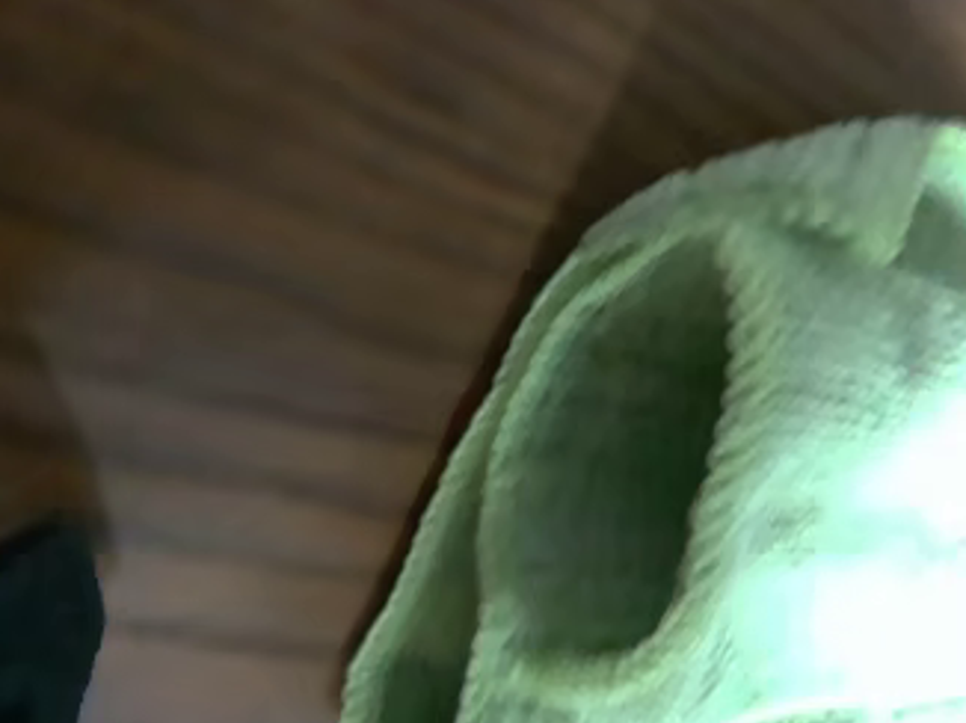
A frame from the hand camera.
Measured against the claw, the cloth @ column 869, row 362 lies right.
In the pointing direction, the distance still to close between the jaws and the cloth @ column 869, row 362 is three centimetres.
